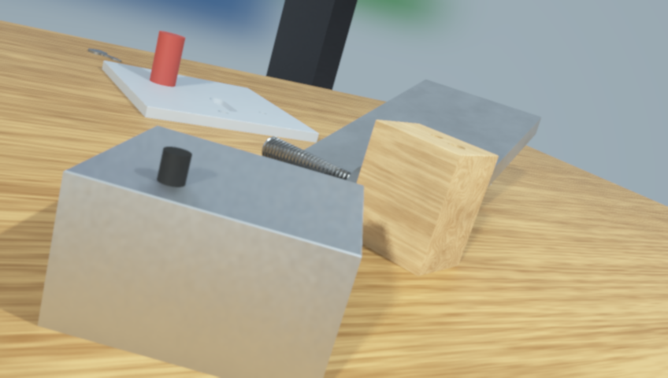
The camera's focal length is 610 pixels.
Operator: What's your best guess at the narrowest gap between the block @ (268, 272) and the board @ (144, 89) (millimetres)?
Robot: 252
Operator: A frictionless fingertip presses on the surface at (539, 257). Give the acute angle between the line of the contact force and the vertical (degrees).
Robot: 0
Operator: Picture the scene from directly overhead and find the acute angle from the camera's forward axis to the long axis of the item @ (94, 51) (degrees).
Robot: 65
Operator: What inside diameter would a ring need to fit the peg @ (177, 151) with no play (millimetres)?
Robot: 10
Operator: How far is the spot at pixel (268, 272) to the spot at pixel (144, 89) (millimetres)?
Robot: 432
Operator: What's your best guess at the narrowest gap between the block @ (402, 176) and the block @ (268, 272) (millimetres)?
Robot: 74
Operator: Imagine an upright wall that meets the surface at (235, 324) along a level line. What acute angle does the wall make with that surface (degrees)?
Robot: 0
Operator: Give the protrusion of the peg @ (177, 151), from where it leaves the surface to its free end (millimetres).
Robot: 11
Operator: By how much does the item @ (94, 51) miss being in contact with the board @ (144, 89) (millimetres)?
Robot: 62
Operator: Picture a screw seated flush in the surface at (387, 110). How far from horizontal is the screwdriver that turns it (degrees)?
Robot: 73
